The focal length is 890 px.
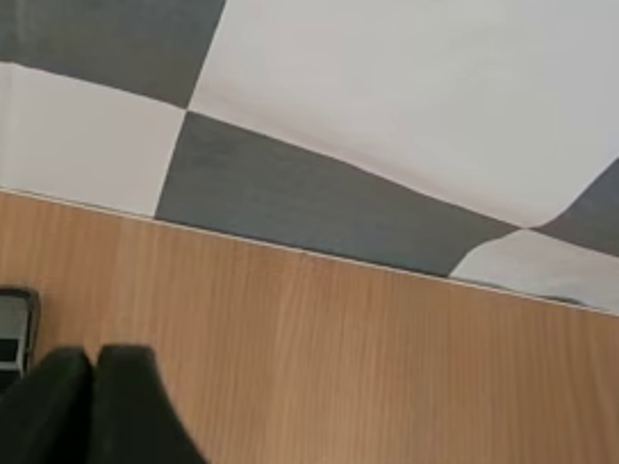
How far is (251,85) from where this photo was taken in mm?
348

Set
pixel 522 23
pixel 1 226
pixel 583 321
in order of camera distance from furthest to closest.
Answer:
pixel 583 321
pixel 1 226
pixel 522 23

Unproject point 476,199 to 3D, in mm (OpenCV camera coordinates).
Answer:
(70, -15, 390)

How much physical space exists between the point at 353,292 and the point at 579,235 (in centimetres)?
11.4

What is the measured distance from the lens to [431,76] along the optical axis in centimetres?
32.6

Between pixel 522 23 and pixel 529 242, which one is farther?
pixel 529 242

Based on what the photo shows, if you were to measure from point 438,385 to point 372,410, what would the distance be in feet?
0.12

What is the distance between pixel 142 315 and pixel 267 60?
0.15m

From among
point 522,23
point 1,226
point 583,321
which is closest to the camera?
point 522,23

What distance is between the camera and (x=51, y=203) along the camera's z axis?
1.387ft

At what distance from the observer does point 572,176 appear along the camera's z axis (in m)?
0.36

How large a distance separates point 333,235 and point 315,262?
0.02m

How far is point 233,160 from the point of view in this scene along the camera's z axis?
1.317ft

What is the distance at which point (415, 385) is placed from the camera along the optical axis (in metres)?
0.45

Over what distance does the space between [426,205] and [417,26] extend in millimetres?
119

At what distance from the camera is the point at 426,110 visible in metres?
0.34

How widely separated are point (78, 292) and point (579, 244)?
0.752ft

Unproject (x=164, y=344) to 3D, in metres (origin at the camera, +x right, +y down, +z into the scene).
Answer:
(-0.069, 0.053, 0.420)

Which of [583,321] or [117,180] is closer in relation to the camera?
[117,180]

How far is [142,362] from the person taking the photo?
0.373 ft

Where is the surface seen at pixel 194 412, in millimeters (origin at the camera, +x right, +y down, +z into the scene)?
(-54, 83, 415)

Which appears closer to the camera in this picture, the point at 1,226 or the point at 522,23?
the point at 522,23

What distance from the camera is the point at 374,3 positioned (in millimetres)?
298
